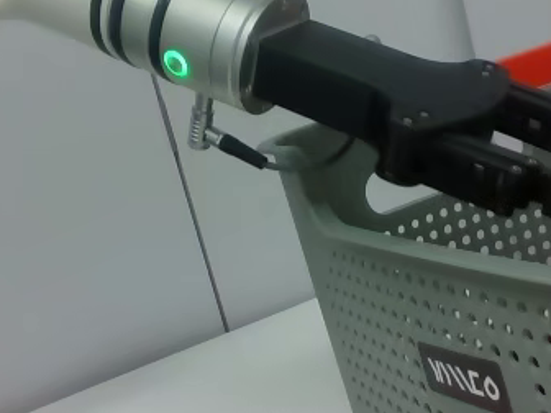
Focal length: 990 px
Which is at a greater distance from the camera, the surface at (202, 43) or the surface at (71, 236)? The surface at (71, 236)
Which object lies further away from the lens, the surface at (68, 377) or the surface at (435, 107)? The surface at (68, 377)
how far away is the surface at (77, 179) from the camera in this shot Roughly 844 mm
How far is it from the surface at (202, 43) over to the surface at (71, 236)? Roughly 431 mm
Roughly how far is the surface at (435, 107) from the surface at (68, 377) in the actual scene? Roughly 546 mm
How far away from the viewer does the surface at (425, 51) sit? Roughly 927 mm
